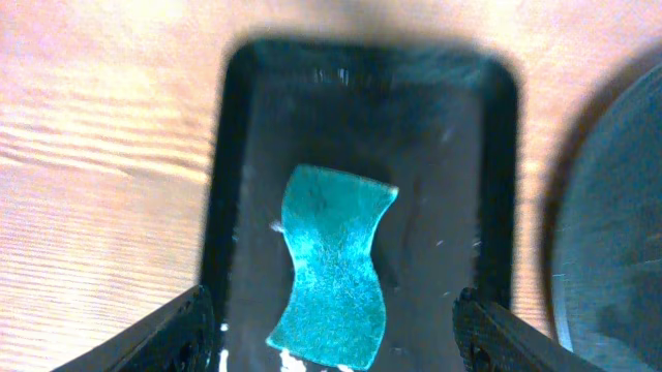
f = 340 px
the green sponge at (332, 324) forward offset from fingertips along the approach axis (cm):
7
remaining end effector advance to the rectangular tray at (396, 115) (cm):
17
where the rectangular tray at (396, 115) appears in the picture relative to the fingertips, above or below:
above
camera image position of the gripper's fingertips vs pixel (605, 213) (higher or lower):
lower
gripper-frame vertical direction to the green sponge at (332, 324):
down
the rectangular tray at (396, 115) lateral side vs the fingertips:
right
